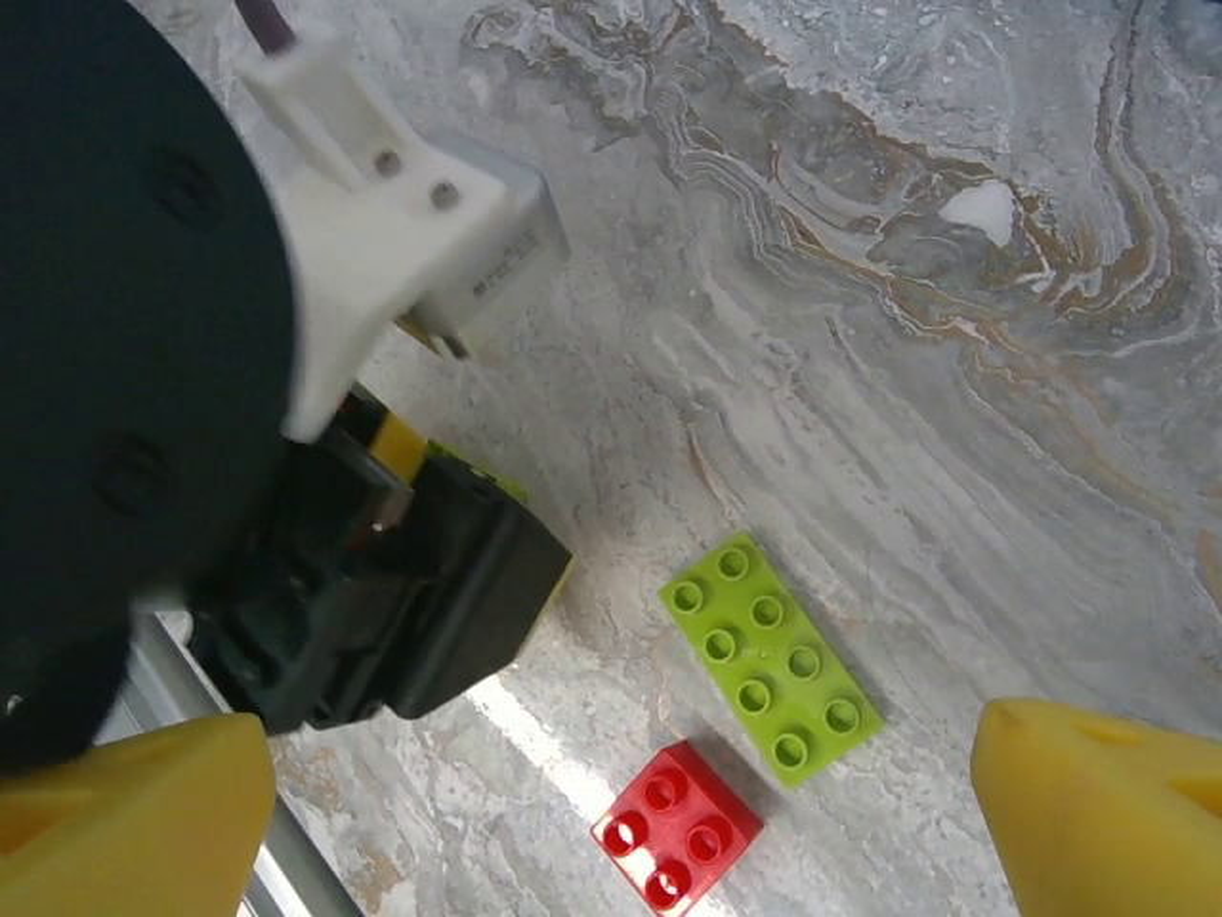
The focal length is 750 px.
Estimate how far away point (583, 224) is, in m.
0.269
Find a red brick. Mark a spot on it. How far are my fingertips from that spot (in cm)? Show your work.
Where the fingertips would meet: pixel (622, 741), depth ≈ 9.3 cm
Red brick: pixel (674, 826), depth ≈ 19.3 cm
Ahead = object depth − fingertip depth = 19.3 − 9.3 = 10.0 cm
Right of the fingertips ≈ 1.5 cm
Down from the fingertips ≈ 6.0 cm
Total distance = √(ahead² + right² + down²) = √(10.0² + 1.5² + 6.0²) = 11.8 cm
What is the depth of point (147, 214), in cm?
6.4
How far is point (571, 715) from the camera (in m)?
0.228
